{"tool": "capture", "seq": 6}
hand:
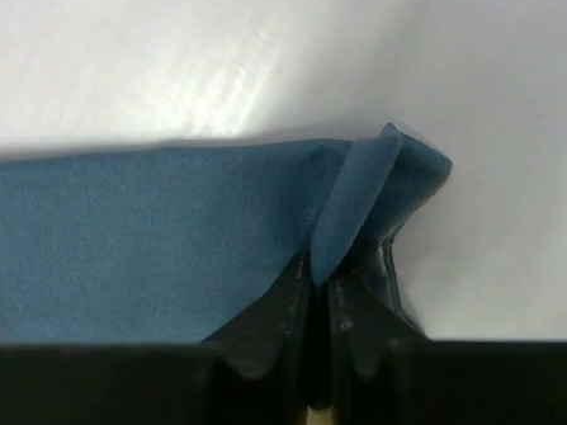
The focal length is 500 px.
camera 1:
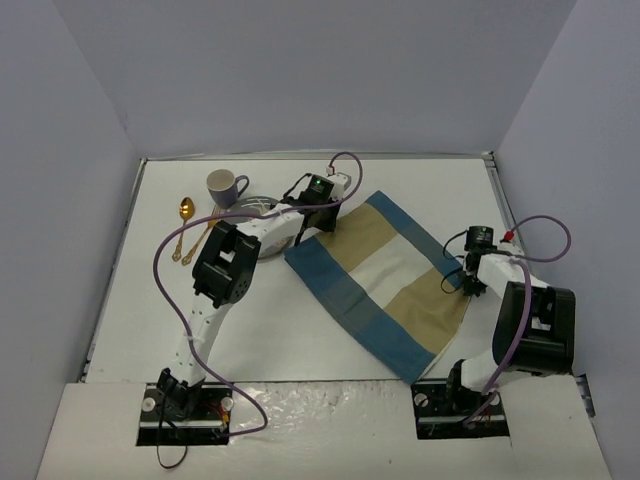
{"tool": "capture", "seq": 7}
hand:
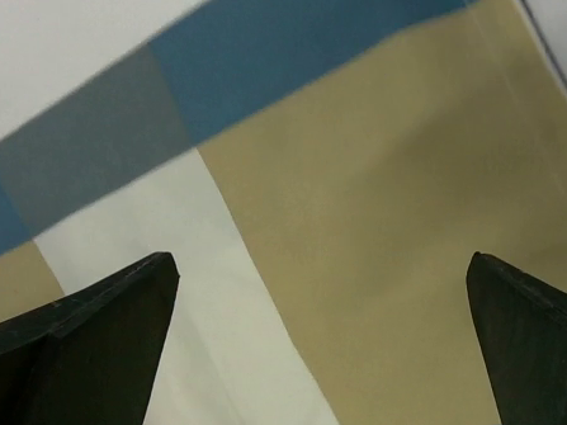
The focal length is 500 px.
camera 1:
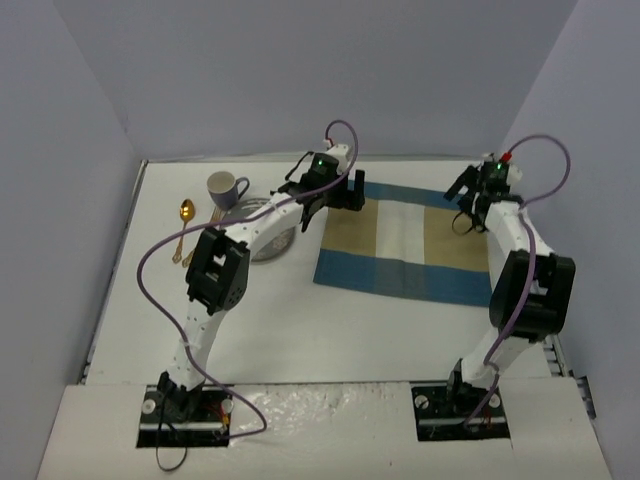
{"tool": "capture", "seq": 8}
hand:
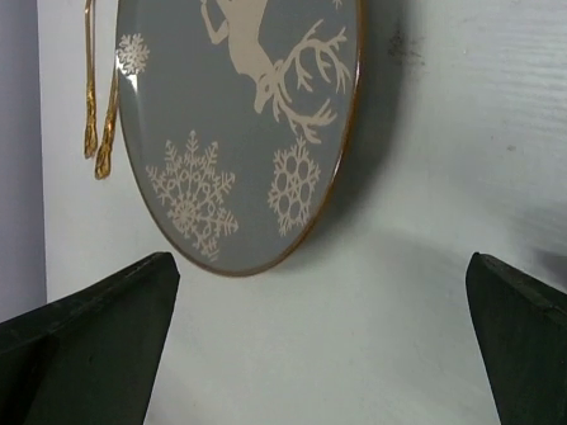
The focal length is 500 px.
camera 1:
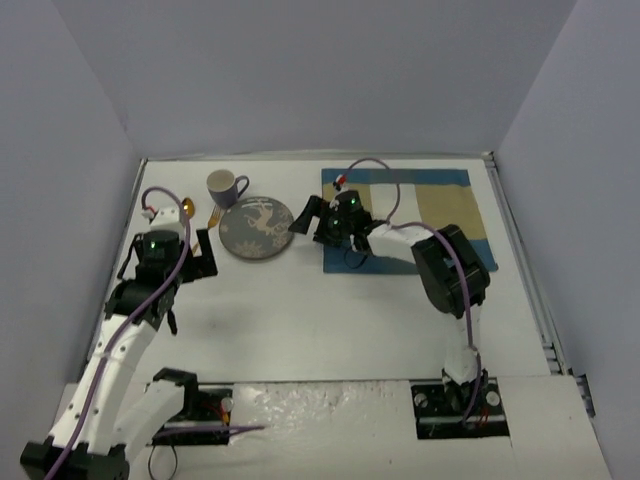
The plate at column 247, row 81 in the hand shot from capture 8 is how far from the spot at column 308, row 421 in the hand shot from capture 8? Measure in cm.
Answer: Around 17.2 centimetres, point to point.
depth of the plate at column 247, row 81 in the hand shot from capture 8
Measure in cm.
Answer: It's about 24.8 centimetres away.
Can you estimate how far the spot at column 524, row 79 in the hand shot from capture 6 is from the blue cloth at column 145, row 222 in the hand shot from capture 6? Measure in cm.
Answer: ~11.1 centimetres
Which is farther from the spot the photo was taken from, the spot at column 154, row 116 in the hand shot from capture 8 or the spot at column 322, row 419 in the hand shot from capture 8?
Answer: The more distant is the spot at column 154, row 116 in the hand shot from capture 8.
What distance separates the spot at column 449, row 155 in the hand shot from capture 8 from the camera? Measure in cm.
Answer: It's about 17.1 centimetres away.
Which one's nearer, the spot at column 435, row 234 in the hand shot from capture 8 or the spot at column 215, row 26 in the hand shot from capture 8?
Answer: The spot at column 435, row 234 in the hand shot from capture 8 is closer.
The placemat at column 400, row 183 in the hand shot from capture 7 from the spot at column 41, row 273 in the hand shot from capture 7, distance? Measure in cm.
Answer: Estimated: 23.6 centimetres.
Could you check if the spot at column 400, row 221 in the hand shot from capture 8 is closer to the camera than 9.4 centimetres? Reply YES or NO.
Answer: NO
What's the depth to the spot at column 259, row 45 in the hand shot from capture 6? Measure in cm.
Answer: 12.8 centimetres, roughly.
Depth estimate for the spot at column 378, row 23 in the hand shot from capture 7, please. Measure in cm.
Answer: About 24.0 centimetres.
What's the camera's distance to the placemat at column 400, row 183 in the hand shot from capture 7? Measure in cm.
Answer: Close to 24.8 centimetres.
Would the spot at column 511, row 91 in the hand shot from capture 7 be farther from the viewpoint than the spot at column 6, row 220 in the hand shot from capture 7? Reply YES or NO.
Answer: NO
